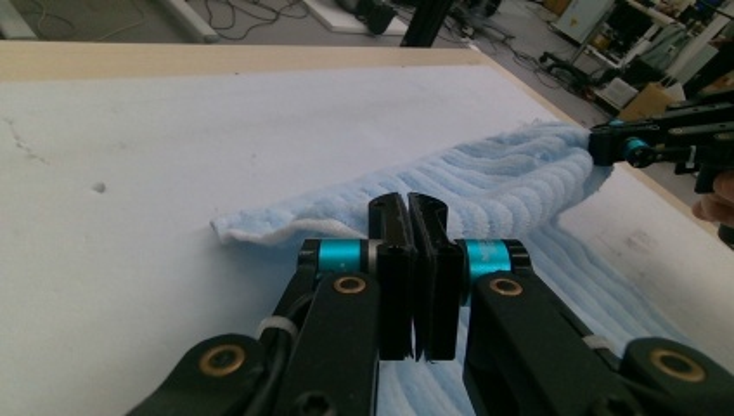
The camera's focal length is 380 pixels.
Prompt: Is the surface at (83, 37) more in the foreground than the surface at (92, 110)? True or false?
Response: false

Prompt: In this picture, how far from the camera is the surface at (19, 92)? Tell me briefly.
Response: 20.8 centimeters.

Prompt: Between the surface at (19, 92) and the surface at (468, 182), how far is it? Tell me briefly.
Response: About 26.5 centimeters apart.

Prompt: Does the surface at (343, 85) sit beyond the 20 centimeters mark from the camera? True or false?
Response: true

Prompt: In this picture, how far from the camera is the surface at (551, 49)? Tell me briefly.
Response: About 381.8 centimeters.

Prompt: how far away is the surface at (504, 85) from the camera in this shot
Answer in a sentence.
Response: I'd estimate 51.7 centimeters.

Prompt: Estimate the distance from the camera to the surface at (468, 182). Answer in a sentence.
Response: The surface at (468, 182) sits about 24.4 centimeters away.

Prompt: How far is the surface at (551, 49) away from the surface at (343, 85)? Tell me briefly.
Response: approx 423.7 centimeters

